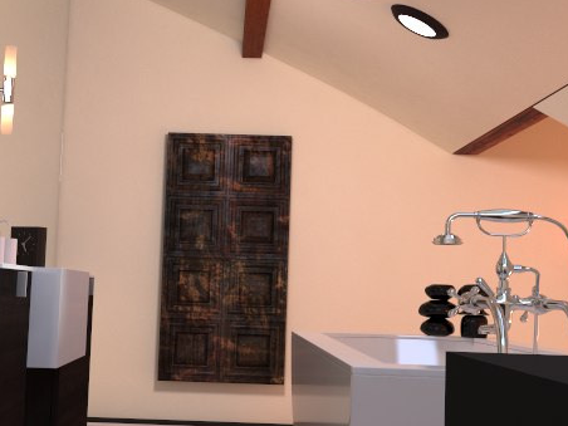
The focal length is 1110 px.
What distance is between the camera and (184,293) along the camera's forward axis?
224 inches

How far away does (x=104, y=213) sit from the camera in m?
5.76

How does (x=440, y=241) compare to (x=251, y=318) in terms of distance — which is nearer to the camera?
(x=440, y=241)

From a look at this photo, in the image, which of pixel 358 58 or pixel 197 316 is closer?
pixel 358 58

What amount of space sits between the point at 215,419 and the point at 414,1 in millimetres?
2634

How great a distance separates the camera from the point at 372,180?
5.85 metres

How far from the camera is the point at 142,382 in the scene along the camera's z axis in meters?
5.71

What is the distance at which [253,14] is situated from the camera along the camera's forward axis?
4.96 metres

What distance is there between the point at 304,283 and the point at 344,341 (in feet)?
4.73

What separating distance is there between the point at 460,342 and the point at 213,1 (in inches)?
81.3

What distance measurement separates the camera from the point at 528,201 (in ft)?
19.3

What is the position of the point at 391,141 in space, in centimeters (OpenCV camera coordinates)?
(56, -38, 588)

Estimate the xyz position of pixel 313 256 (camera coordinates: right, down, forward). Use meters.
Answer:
(0.15, 0.23, 5.80)

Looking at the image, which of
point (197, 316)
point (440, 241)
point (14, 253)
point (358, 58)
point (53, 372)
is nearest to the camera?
point (440, 241)

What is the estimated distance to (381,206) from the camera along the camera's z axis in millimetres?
5845

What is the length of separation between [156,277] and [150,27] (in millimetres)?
1330

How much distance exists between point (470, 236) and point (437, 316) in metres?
1.55

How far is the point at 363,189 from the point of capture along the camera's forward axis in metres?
5.85

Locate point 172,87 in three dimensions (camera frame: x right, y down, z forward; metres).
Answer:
(-0.59, -0.66, 5.85)

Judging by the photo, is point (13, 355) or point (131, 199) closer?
point (13, 355)

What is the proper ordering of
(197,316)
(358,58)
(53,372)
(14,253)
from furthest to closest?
(197,316) > (358,58) > (14,253) > (53,372)

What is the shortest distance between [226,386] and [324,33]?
192 cm

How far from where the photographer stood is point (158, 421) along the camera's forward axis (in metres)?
5.62
